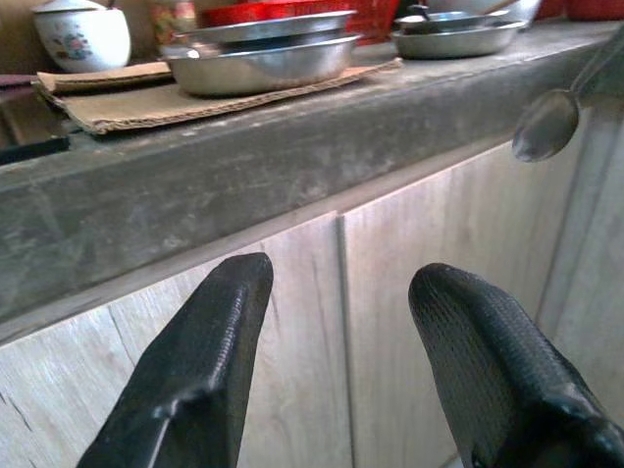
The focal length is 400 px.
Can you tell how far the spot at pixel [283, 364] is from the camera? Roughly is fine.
0.39 m
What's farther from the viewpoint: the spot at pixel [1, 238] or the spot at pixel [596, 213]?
the spot at pixel [596, 213]
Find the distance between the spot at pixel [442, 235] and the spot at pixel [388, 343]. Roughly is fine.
0.15 m
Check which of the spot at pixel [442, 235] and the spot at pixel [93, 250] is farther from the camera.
the spot at pixel [442, 235]
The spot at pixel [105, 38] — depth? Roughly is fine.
0.58 m
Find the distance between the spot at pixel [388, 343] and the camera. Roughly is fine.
0.49 m
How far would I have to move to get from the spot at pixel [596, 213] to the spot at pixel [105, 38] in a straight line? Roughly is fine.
0.82 m
